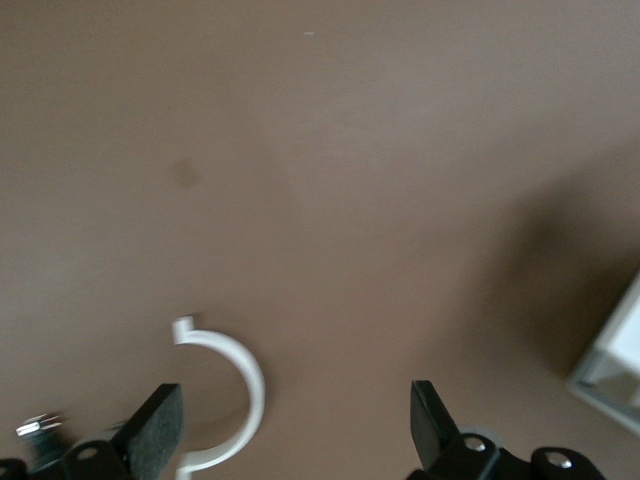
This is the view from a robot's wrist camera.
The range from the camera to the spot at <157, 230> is 43.8 cm.
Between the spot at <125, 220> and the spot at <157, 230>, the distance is 3.6 cm.
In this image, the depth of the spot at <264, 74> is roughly 44.1 cm.
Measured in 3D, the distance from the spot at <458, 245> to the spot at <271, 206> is 23.9 cm.
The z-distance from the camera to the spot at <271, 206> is 45.4 cm.
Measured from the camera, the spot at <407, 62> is 46.3 cm away.
